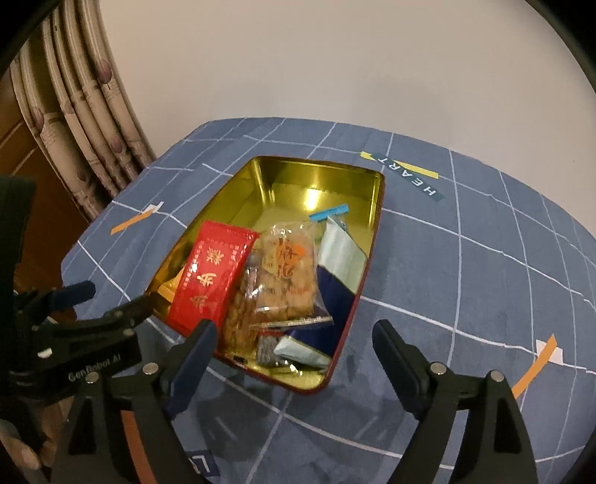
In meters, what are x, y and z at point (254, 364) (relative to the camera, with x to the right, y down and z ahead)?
(-0.034, 0.092, 0.178)

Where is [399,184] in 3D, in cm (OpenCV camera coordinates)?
(15.2, -10.5, 29.6)

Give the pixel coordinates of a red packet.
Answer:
(212, 272)

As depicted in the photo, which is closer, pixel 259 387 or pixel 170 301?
pixel 259 387

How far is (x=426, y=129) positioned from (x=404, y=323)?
392 mm

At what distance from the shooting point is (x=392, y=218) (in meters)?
0.259

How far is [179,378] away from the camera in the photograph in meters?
0.066

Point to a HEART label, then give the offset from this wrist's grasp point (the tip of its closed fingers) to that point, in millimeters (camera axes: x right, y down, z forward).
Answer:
(409, 176), offset (177, -160, 177)

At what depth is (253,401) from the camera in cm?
16.0

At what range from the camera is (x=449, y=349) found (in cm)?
16.0

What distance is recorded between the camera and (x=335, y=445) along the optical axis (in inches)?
5.17

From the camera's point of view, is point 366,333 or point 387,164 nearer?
point 366,333

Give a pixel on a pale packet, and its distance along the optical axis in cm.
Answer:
[341, 257], 18.4 cm

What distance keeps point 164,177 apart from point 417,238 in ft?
1.529

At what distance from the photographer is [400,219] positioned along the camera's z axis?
257mm

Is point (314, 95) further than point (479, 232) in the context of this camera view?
Yes

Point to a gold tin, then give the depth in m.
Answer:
(298, 175), 0.288 m

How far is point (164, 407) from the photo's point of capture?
54 mm

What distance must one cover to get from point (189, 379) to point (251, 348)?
0.365 feet

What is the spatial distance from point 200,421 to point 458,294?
10.82 inches

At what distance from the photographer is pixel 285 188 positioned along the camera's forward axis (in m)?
0.307
